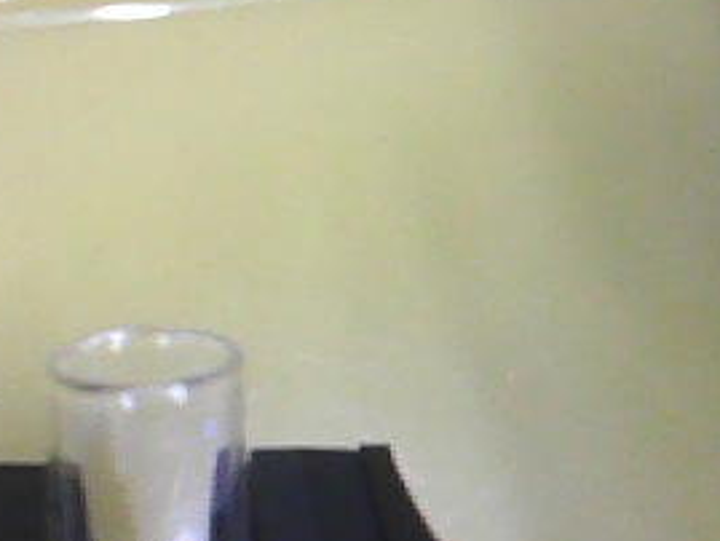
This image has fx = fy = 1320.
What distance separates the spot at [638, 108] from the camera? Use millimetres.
Looks like 229 millimetres.
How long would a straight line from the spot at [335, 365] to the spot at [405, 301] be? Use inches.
Close to 0.6 inches.
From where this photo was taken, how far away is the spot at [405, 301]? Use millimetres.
Somewhere near 205 millimetres.
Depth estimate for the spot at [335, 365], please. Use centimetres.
It's roughly 19.9 centimetres from the lens.
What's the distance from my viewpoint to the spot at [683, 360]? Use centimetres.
The spot at [683, 360] sits about 22.2 centimetres away.
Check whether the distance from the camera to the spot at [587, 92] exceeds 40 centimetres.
no
